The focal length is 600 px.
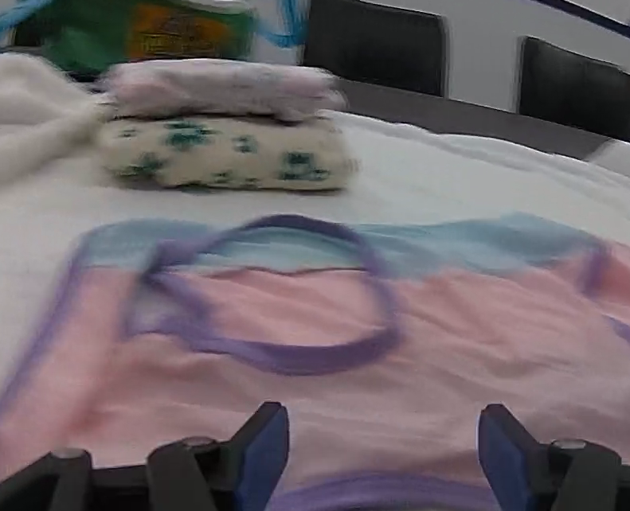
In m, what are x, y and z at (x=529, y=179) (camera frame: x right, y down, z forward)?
(0.244, -0.089, 0.646)

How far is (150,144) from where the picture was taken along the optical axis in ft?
1.263

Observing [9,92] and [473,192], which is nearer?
[9,92]

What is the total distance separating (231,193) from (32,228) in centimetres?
14.8

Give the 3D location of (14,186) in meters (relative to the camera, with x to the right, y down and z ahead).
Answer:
(-0.204, -0.047, 0.363)

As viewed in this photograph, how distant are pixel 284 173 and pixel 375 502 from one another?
0.943ft

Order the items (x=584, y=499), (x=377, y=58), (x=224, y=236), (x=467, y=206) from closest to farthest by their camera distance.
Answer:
(x=584, y=499)
(x=224, y=236)
(x=467, y=206)
(x=377, y=58)

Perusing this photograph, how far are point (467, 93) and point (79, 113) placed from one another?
2.737m

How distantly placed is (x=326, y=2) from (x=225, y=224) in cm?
153.8

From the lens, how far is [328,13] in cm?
170.5

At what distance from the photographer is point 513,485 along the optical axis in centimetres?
9.9

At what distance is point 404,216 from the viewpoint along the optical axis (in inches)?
17.51

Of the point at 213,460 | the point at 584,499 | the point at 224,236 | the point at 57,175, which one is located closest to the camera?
the point at 584,499

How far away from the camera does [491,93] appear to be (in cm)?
294.1

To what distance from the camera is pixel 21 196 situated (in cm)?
35.3

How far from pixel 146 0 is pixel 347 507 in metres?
0.658

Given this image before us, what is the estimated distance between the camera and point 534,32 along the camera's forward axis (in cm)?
283.7

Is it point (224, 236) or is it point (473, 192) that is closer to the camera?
point (224, 236)

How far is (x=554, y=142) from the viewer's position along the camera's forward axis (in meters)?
0.974

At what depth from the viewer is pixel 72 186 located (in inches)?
14.95

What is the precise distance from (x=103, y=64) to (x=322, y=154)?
0.407 meters

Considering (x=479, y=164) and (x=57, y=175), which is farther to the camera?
(x=479, y=164)

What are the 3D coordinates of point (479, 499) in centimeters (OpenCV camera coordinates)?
(5.5, 8.4, 18.6)
